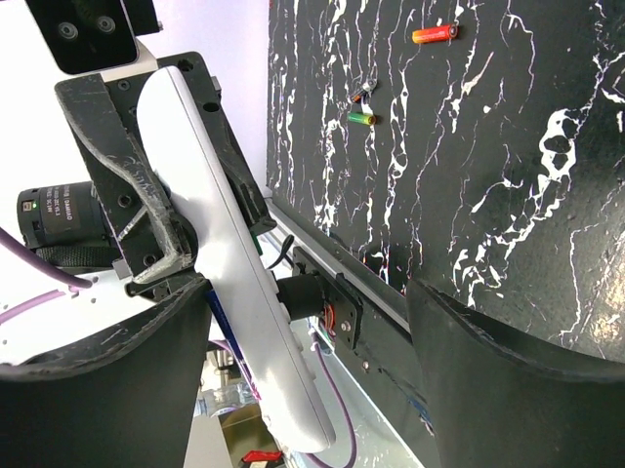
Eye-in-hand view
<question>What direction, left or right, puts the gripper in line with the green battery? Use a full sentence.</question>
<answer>For alignment with the green battery, the direction of travel is right.</answer>
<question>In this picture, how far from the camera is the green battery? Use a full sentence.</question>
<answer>In camera coordinates, the green battery has a depth of 0.407 m.</answer>
